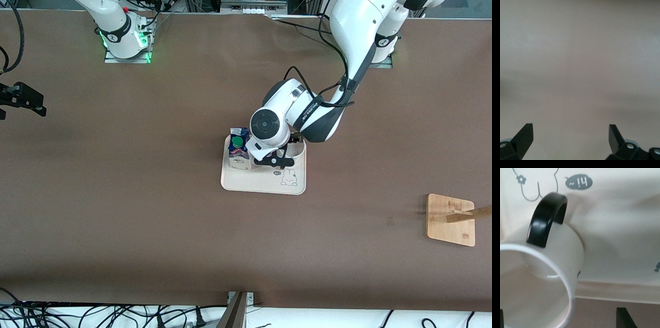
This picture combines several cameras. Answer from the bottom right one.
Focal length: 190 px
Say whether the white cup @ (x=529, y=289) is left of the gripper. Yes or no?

Yes.

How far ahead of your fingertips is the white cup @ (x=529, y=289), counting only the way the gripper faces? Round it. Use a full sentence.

Measured along the approach axis, the fingertips are short of the white cup @ (x=529, y=289) by 2 inches.

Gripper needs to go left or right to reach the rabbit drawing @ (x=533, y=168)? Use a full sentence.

To center on the rabbit drawing @ (x=533, y=168), the arm must translate left.

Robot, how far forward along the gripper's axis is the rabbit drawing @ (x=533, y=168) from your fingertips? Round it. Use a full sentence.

Measured along the approach axis, the fingertips are short of the rabbit drawing @ (x=533, y=168) by 2 inches.

